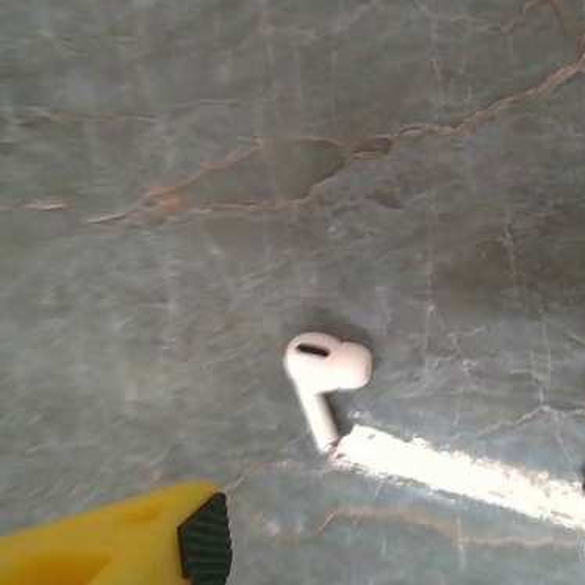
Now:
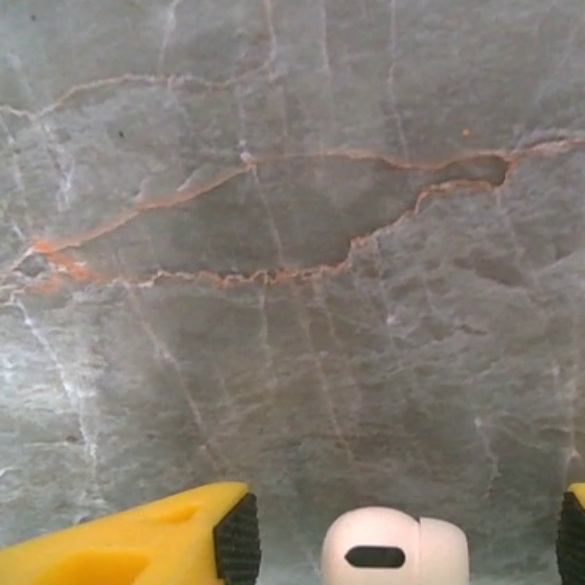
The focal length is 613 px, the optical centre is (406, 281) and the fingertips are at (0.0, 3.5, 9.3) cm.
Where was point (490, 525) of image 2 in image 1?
[387, 352]
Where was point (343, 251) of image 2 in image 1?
[307, 190]
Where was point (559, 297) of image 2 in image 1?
[420, 215]
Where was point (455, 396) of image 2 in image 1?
[367, 273]
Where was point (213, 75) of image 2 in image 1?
[244, 99]
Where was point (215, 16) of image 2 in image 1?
[246, 69]
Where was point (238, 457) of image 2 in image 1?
[251, 310]
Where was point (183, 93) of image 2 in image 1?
[230, 108]
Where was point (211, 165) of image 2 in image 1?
[241, 145]
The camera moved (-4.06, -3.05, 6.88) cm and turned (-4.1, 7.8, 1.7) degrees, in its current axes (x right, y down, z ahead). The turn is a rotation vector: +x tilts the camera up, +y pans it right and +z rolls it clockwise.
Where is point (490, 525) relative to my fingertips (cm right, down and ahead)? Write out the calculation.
In image 1: (387, 352)
Lens distortion: small
Corrected for the turn = (387, 352) rotated by (4.1, -7.8, -1.7) degrees = (304, 310)
Parallax in y = 310 - 525 = -215 px
Pixels from centre = 310 - 281 = 29 px
Depth = (focal length * move down - pixels from centre * move ahead) / parallax = (613 * (-3.05) - 29 * 6.88) / (-215) = (-1869.65 - 199.52) / (-215) = -2069.17 / (-215) = 9.6 cm
Right of the camera = (x - centre x) * depth / focal length = (490 - 406) * 9.6 / 613 = 1.3 cm
Down from the camera = (y - centre y) * depth / focal length = (525 - 281) * 9.6 / 613 = 3.8 cm
From the fingertips = (right, down, depth) - fingertips = (1.3, 3.8, 9.6) - (0.0, 3.5, 9.3) = (1.3, 0.3, 0.3) cm
Would closing now pinch that exact spot? yes
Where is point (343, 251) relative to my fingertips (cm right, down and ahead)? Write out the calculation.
In image 1: (307, 190)
Lens distortion: small
Corrected for the turn = (307, 190) rotated by (4.1, -7.8, -1.7) degrees = (213, 145)
Parallax in x = 213 - 343 = -130 px
Pixels from centre = 213 - 406 = -193 px
Depth = (focal length * move right - pixels from centre * move ahead) / parallax = (613 * (-4.06) - (-193) * 6.88) / (-130) = (-2488.78 - (-1327.84)) / (-130) = -1160.94 / (-130) = 8.9 cm
Right of the camera = (x - centre x) * depth / focal length = (343 - 406) * 8.9 / 613 = -0.9 cm
Down from the camera = (y - centre y) * depth / focal length = (251 - 281) * 8.9 / 613 = -0.4 cm
From the fingertips = (right, down, depth) - fingertips = (-0.9, -0.4, 8.9) - (0.0, 3.5, 9.3) = (-0.9, -3.9, -0.4) cm
Would closing now pinch that exact spot? no
